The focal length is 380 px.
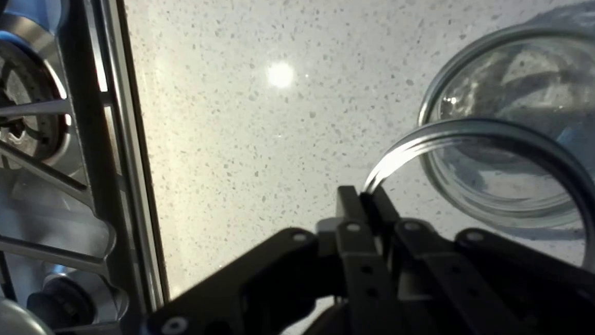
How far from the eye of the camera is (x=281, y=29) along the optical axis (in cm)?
23.4

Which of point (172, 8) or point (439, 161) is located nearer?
point (439, 161)

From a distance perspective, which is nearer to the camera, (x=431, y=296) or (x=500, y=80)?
(x=431, y=296)

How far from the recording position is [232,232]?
298 mm

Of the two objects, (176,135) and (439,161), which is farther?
(176,135)

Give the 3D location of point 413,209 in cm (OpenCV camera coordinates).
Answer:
(7.5, 2.7, 24.5)

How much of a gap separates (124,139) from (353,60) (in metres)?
0.179

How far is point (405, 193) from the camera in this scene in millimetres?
244

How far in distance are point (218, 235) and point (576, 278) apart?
9.65 inches

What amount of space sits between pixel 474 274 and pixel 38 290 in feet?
1.560

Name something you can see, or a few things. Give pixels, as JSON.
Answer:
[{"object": "metal jar band", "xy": [473, 126]}]

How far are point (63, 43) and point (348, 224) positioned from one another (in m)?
0.222

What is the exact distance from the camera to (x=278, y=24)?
0.234 meters

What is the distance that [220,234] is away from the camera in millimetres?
302

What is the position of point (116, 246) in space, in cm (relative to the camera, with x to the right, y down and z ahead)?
(-14.2, 6.2, 29.3)

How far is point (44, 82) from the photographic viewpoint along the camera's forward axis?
1.055 ft

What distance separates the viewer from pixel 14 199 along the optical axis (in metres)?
0.421

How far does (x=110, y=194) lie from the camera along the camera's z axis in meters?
0.281
